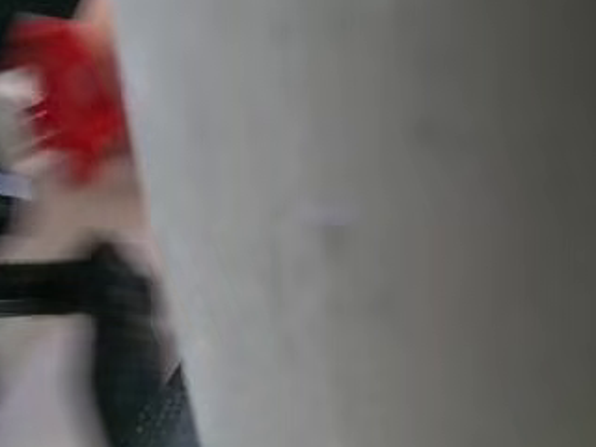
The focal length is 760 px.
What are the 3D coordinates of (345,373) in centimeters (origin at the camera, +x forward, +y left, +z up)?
(5.3, -0.3, -1.0)

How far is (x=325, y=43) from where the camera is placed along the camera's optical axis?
0.044 m

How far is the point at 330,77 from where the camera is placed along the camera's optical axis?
4.5cm

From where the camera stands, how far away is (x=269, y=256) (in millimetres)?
53

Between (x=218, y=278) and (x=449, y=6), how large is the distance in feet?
0.087

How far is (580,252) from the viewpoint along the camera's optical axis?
4.5 cm

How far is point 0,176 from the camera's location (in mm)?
162

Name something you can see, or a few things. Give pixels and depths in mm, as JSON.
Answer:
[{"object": "leg", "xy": [539, 196], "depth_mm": 44}]

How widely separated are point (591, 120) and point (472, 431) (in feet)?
0.076

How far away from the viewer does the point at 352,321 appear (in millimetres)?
51

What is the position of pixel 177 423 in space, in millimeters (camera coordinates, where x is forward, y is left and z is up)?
(67, 10, -17)

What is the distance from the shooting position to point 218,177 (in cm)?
5.3

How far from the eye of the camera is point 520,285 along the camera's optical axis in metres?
0.047

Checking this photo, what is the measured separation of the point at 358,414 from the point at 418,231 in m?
0.015
